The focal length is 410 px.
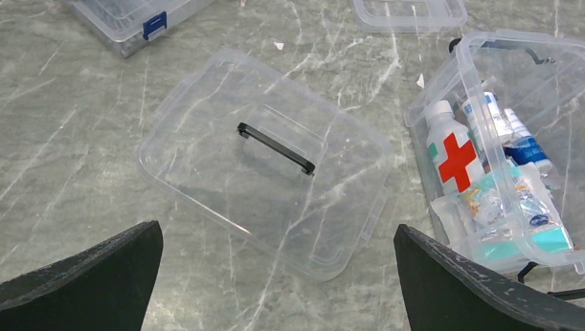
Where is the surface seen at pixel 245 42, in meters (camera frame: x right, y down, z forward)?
(-0.053, -0.137, 0.469)

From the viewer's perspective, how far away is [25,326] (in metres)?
0.074

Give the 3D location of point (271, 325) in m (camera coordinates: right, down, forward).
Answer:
(-0.018, 0.139, 0.352)

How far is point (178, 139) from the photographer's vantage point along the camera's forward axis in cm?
40.2

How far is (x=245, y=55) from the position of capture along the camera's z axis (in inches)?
18.09

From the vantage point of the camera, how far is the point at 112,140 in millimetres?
387

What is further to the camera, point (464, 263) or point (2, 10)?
point (2, 10)

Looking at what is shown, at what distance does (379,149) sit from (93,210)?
0.290 metres

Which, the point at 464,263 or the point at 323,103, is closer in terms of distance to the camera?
the point at 464,263

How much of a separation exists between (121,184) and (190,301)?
12.3 cm

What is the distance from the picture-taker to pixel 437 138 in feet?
1.396

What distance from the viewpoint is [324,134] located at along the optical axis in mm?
445

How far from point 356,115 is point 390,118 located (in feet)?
0.135

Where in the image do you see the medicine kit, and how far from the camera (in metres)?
(583, 125), 0.427 metres

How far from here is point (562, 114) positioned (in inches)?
17.79

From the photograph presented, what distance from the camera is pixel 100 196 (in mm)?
363

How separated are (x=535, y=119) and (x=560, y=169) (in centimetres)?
6.6

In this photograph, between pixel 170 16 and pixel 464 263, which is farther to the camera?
pixel 170 16
